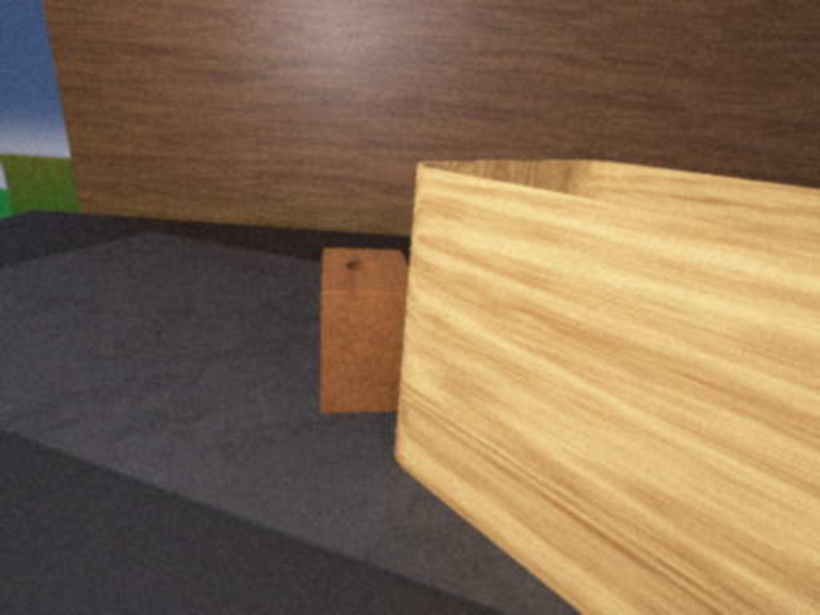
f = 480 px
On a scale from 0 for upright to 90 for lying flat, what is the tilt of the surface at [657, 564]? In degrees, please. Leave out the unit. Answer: 0
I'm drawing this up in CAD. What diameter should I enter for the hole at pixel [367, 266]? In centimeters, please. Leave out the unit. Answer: 2.6
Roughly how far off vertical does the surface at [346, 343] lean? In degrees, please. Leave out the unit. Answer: 0
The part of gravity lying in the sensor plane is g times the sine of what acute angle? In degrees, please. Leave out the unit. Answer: 68
